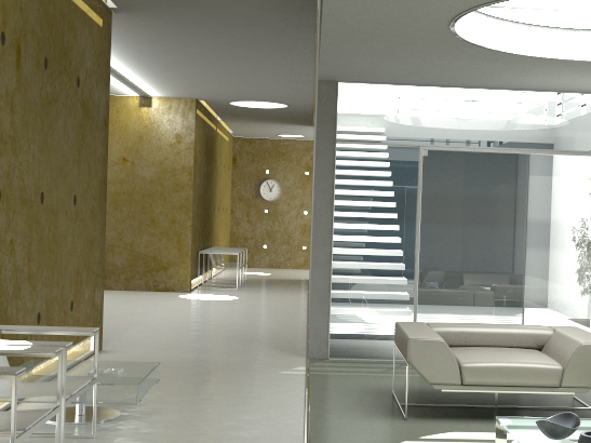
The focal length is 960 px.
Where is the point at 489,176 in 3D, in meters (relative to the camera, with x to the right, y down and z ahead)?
(1.90, -0.44, 9.25)

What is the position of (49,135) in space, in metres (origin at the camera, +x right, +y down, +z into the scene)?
(-1.86, -0.65, 7.46)

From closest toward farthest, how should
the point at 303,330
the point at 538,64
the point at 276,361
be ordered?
the point at 538,64 → the point at 276,361 → the point at 303,330

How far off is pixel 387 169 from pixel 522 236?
148 centimetres

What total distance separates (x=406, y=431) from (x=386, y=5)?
8.95 ft

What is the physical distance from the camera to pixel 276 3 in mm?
8779

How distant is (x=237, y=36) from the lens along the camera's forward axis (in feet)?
34.4

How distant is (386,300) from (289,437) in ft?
11.4

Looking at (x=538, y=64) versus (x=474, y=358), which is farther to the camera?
(x=538, y=64)

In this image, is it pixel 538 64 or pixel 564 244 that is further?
pixel 564 244

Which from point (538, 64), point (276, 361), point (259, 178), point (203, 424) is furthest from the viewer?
point (259, 178)

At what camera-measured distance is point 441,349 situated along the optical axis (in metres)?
6.55

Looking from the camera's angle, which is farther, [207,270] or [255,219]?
[255,219]

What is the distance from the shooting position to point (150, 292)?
53.7 feet

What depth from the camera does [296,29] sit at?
995cm

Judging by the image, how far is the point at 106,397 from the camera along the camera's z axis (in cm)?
627

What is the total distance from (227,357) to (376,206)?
6.70ft

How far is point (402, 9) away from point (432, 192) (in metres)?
3.52

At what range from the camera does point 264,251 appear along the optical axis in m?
24.4

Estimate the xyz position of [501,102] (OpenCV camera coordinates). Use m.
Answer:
(2.02, -1.17, 9.28)

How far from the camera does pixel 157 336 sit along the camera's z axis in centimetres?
1069

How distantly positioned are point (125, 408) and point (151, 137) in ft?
33.4

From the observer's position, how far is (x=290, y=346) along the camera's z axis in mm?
10156
